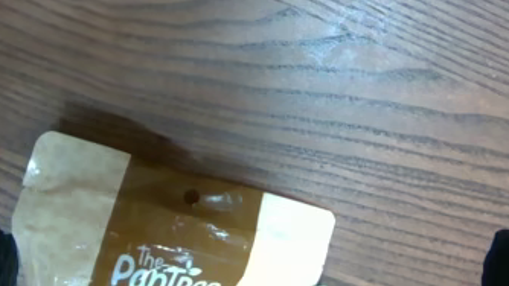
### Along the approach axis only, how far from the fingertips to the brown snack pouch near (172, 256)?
0.097 meters from the fingertips.

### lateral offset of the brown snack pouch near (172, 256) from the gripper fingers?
About 0.032 meters to the left.

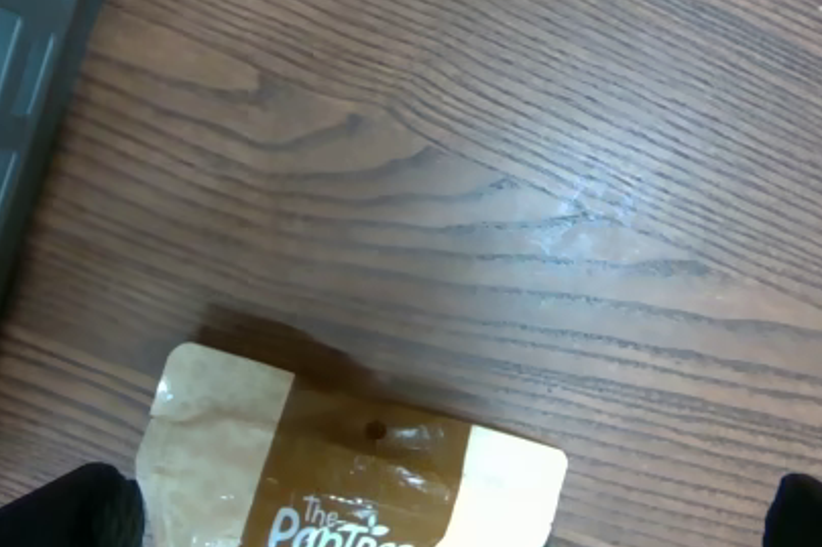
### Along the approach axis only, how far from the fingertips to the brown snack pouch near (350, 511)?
0.097 meters from the fingertips.

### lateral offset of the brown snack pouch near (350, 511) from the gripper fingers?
About 0.032 meters to the left.

